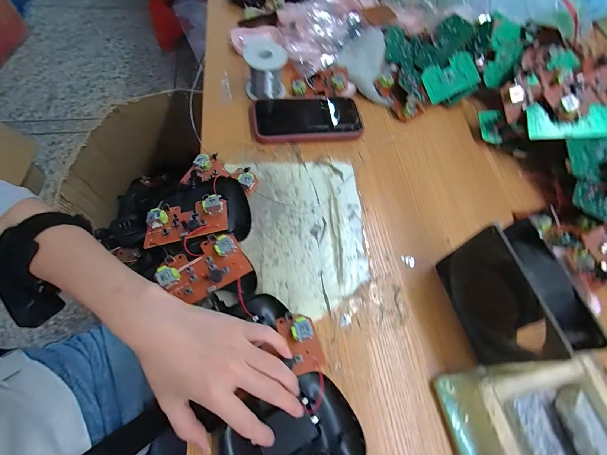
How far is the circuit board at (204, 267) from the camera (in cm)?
30.9
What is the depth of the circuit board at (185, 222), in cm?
33.1
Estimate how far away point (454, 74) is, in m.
0.485
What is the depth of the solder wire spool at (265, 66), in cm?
45.3
